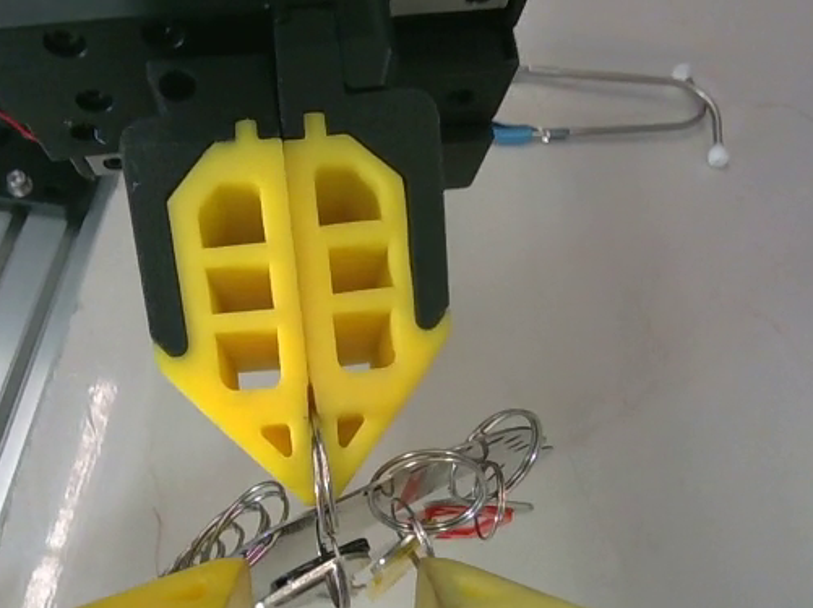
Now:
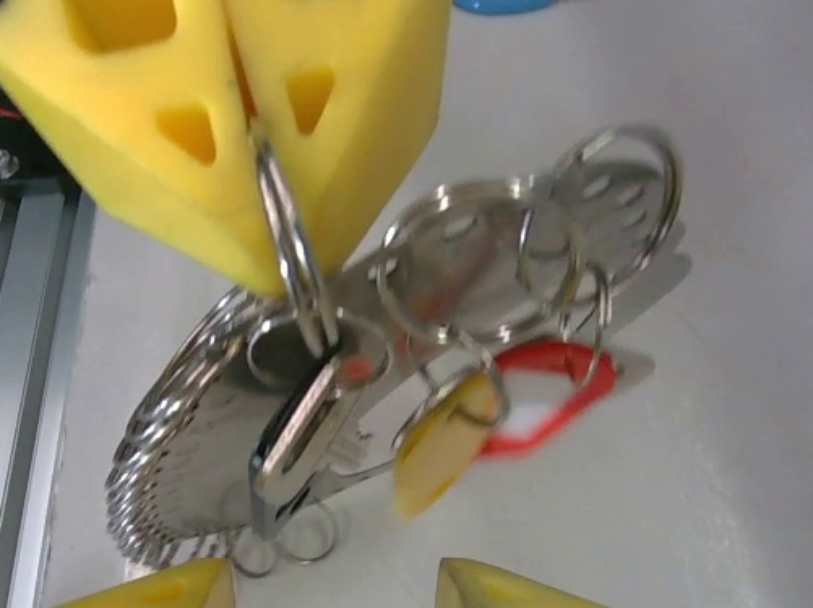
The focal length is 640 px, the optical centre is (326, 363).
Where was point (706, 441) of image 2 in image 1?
[557, 558]
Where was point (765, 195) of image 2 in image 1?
[655, 357]
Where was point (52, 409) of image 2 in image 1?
[21, 420]
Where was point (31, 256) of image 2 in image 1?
[27, 274]
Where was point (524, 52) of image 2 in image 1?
[494, 182]
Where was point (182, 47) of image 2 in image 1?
[192, 360]
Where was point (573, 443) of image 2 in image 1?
[452, 538]
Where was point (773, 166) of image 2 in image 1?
[668, 333]
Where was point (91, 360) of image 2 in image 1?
[64, 383]
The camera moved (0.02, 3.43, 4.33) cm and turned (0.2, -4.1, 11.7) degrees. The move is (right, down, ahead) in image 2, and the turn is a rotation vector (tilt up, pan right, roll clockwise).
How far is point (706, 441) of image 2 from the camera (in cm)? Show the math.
In image 1: (557, 558)
Lens distortion: small
Without the rotation = (557, 558) rotated by (-0.2, 4.1, -11.7) degrees = (647, 509)
Shift in y = 509 - 441 = 68 px
Pixels from centre = 509 - 363 = 146 px
Depth = (focal length × move down - pixels from centre × move ahead) / shift = (640 × 3.43 - 146 × 4.33) / 68 = (2195.2 - 632.18) / 68 = 1563.02 / 68 = 23.0 cm
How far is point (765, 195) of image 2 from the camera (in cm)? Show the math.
In image 1: (655, 357)
Lens distortion: small
Without the rotation = (655, 357) rotated by (-0.2, 4.1, -11.7) degrees = (707, 285)
Shift in y = 285 - 195 = 90 px
Pixels from centre = 285 - 363 = -78 px
Depth = (focal length × move down - pixels from centre × move ahead) / shift = (640 × 3.43 - (-78) × 4.33) / 90 = (2195.2 - (-337.74)) / 90 = 2532.94 / 90 = 28.1 cm
